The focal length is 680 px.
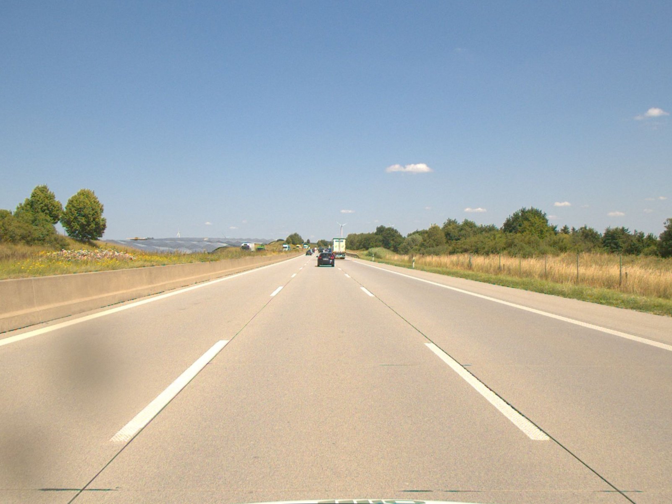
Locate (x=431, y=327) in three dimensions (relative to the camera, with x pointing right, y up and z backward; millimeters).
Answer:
(1962, -1484, -14023)

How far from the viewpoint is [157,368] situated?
893 cm

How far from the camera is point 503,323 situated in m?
15.0

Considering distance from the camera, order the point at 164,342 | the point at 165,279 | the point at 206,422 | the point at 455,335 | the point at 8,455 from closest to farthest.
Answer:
the point at 8,455 → the point at 206,422 → the point at 164,342 → the point at 455,335 → the point at 165,279

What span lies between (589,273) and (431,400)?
28.8 metres

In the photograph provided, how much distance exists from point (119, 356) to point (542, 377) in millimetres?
5917

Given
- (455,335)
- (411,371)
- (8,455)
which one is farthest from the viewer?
(455,335)

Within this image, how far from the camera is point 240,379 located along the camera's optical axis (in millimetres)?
8250

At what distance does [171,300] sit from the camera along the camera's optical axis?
21117 mm

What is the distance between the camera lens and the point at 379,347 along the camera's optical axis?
1110 cm

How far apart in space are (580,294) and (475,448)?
20.7m

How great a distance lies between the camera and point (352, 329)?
13475 millimetres

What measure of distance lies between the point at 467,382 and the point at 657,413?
2139mm

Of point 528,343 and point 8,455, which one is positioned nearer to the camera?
point 8,455

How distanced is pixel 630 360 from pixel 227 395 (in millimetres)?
5960

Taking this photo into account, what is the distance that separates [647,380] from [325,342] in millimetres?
5097

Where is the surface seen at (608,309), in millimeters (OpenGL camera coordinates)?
(7495, -1511, -18671)

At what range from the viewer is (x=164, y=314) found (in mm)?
16329

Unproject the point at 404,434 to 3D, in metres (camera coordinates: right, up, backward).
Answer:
(0.58, -1.48, -5.77)

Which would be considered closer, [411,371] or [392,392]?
[392,392]

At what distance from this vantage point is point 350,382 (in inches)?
316

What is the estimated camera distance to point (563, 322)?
15300 mm

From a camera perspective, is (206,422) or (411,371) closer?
(206,422)
